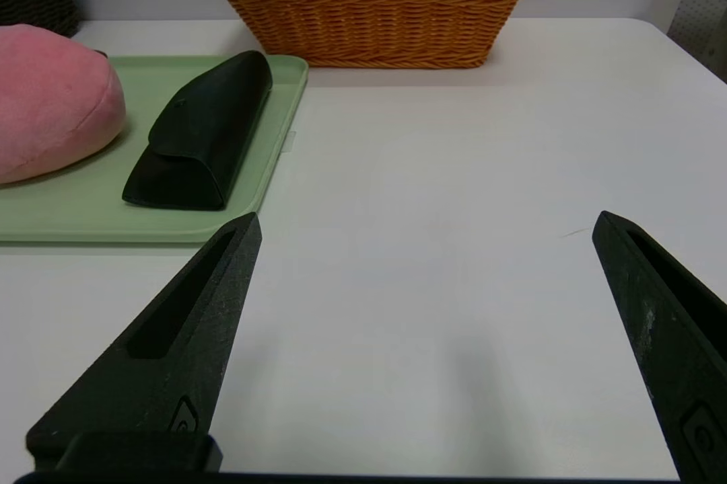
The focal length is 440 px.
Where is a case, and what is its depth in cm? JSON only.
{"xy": [202, 134], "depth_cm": 28.2}
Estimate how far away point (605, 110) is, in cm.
37.0
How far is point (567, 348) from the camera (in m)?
0.205
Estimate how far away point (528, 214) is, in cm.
27.5
